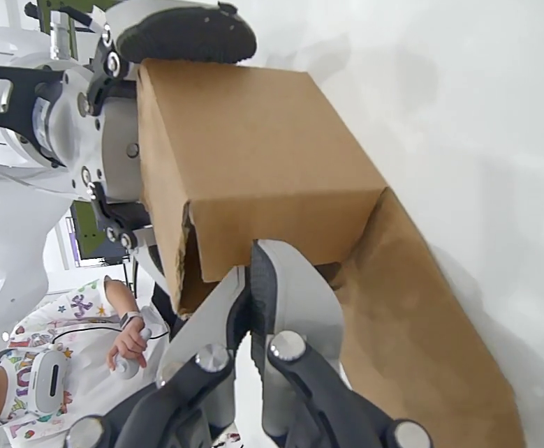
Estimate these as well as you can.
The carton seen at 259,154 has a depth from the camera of 0.122 m.
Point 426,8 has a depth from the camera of 0.111 m.
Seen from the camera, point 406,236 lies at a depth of 0.124 m.
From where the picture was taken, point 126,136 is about 0.173 m away.
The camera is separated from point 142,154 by 0.167 m.
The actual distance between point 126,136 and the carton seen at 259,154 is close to 0.089 m.
